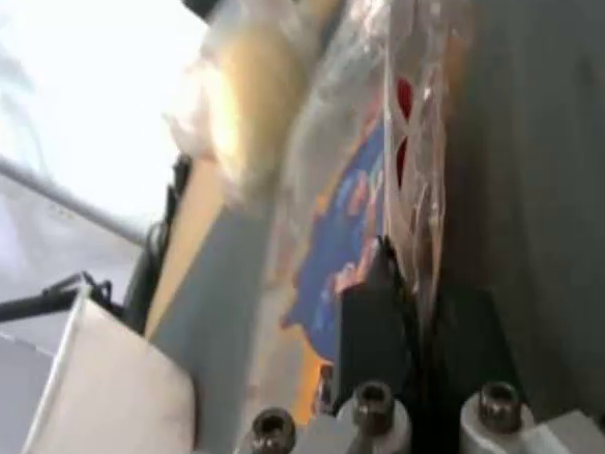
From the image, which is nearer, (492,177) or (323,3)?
(492,177)

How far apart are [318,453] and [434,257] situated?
6.0cm

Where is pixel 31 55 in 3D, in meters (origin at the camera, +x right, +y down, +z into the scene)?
(-0.397, -0.189, 0.815)

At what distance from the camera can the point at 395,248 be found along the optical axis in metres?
0.126

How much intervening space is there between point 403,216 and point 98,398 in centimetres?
24.5

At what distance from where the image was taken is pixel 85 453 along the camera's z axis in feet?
0.938

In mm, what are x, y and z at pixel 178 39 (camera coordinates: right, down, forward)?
(-171, -197, 756)

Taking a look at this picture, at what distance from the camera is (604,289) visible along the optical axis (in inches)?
4.04

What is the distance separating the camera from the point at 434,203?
129 mm

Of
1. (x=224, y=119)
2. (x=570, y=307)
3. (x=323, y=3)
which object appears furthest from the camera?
(x=323, y=3)

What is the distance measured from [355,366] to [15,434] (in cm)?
126.3

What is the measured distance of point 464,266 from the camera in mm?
148

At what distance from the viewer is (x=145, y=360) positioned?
0.352 meters

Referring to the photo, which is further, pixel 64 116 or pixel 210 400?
pixel 64 116

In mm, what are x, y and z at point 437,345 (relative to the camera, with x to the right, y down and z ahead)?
(30, 19, 107)

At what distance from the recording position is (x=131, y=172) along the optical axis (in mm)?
934

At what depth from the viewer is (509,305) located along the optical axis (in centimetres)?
12.7

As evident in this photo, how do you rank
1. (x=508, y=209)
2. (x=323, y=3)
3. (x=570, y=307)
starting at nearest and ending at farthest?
(x=570, y=307) < (x=508, y=209) < (x=323, y=3)

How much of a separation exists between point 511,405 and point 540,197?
58mm

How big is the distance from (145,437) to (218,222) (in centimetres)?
19.5

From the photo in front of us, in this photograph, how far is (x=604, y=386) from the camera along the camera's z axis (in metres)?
0.096

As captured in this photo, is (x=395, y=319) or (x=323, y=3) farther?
(x=323, y=3)
